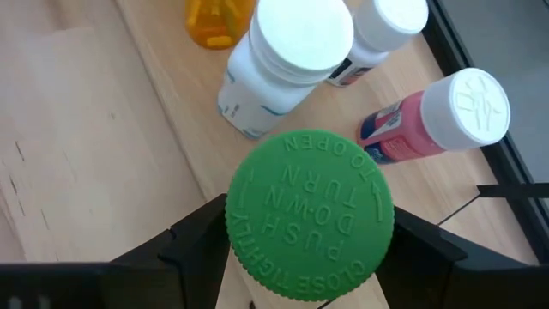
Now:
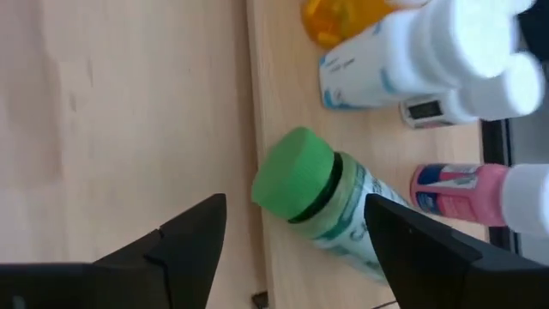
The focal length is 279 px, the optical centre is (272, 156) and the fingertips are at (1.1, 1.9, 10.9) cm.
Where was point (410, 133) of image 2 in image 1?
[341, 92]
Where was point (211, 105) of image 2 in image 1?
[146, 141]
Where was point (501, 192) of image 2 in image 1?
[421, 117]
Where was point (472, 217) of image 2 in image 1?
[415, 153]
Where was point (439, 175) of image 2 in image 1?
[375, 124]
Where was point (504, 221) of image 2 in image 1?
[440, 144]
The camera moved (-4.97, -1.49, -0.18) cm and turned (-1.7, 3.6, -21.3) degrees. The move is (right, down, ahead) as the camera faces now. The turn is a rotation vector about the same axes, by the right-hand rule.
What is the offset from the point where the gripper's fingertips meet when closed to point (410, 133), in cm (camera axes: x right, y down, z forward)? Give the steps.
In image 1: (341, 92)
Lens distortion: small
Without the rotation = (341, 92) rotated by (1.7, -3.6, 21.3) degrees = (343, 111)
Shift in x = 343 - 410 = -67 px
Pixels from centre = 343 - 272 = 71 px
Depth = (focal length * move right - pixels from centre * move ahead) / shift = (279 * (-4.97) - 71 * (-0.18)) / (-67) = (-1386.63 - (-12.78)) / (-67) = -1373.85 / (-67) = 20.5 cm
Right of the camera = (x - centre x) * depth / focal length = (410 - 272) * 20.5 / 279 = 10.1 cm
Down from the camera = (y - centre y) * depth / focal length = (133 - 156) * 20.5 / 279 = -1.7 cm
Offset = (right, down, depth) - fingertips = (10.1, -1.7, 20.5) - (1.1, 1.9, 10.9) = (9.0, -3.6, 9.6) cm
Between the fingers? no
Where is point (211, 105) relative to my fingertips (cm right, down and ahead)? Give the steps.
In image 1: (146, 141)
Lens distortion: small
Without the rotation = (146, 141) rotated by (1.7, -3.6, 21.3) degrees = (140, 83)
Shift in x = 140 - 211 = -71 px
Pixels from centre = 140 - 272 = -132 px
Depth = (focal length * move right - pixels from centre * move ahead) / shift = (279 * (-4.97) - (-132) * (-0.18)) / (-71) = (-1386.63 - 23.76) / (-71) = -1410.39 / (-71) = 19.9 cm
Right of the camera = (x - centre x) * depth / focal length = (211 - 272) * 19.9 / 279 = -4.4 cm
Down from the camera = (y - centre y) * depth / focal length = (105 - 156) * 19.9 / 279 = -3.6 cm
Offset = (right, down, depth) - fingertips = (-4.4, -3.6, 19.9) - (1.1, 1.9, 10.9) = (-5.5, -5.5, 9.0) cm
Between the fingers? no
